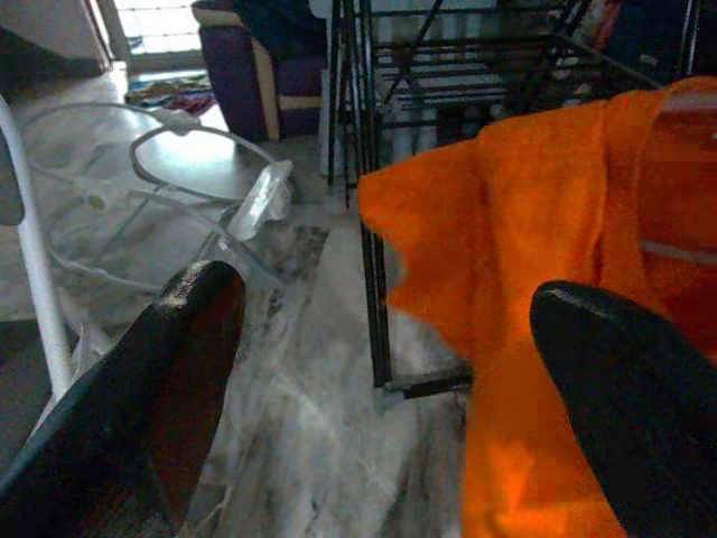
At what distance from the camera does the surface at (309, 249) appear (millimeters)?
about 1206 mm
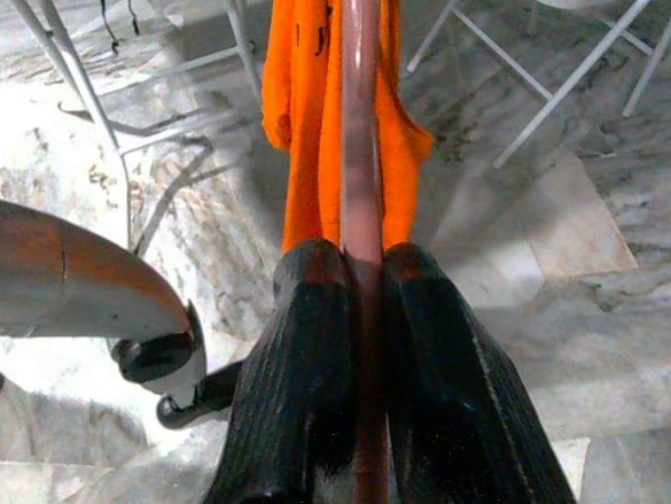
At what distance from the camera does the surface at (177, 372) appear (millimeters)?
about 528 mm
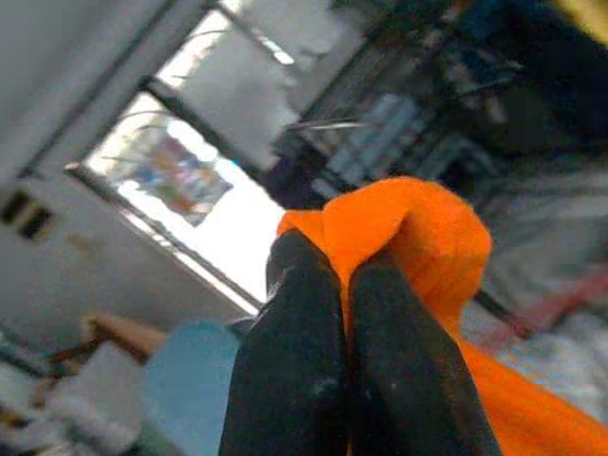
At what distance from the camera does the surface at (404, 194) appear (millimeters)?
about 93 mm
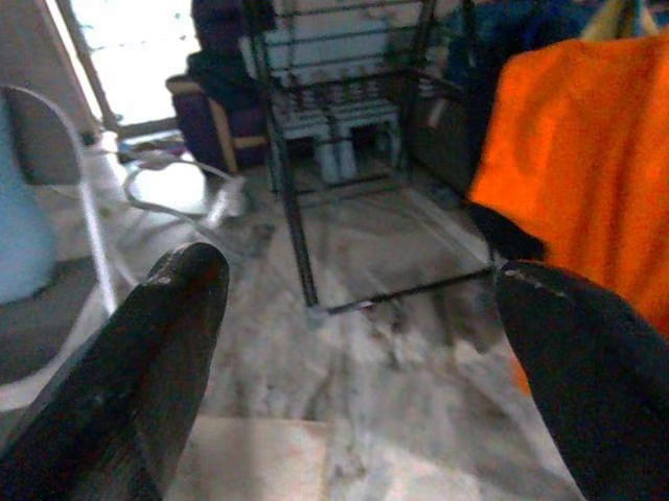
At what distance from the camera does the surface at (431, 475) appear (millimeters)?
about 802 mm
